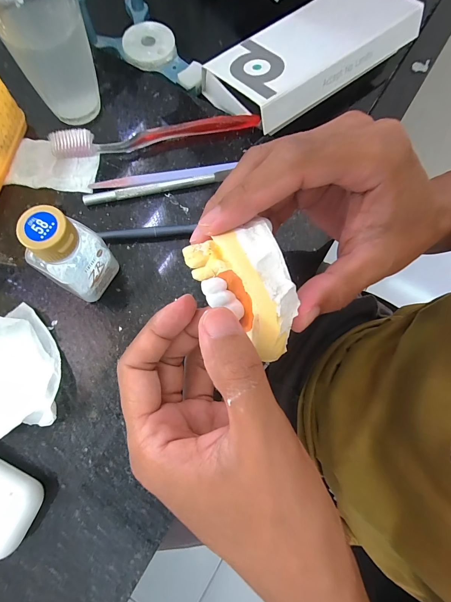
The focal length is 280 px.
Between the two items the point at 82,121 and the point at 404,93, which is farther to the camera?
the point at 404,93

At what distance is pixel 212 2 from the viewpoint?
39.7cm

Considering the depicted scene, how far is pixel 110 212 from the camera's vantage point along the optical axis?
0.799ft

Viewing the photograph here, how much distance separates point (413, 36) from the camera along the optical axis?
1.083 feet

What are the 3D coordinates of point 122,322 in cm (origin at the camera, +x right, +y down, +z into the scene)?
(-8.4, 1.9, 21.5)

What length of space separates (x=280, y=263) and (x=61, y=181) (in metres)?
0.232

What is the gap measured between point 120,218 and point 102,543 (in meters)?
0.246

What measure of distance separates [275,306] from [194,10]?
1.680 feet

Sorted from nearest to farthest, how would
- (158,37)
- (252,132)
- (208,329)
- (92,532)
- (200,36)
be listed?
1. (208,329)
2. (92,532)
3. (252,132)
4. (158,37)
5. (200,36)

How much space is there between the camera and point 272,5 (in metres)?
0.327

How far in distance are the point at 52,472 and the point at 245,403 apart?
0.572ft

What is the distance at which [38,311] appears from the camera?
21.1cm

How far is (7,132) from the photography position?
239 mm

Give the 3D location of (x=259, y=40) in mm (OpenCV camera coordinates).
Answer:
(31, -259, 305)

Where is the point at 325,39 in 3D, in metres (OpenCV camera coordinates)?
(0.097, -0.259, 0.309)

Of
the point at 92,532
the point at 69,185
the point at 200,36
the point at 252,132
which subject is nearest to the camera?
the point at 92,532

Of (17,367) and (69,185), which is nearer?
(17,367)

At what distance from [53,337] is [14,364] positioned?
0.032 metres

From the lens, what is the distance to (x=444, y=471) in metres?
0.194

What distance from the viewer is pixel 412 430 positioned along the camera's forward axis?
0.240 m

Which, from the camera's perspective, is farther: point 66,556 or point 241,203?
point 66,556

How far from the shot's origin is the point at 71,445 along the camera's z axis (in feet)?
0.603

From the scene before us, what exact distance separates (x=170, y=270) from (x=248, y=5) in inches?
13.41
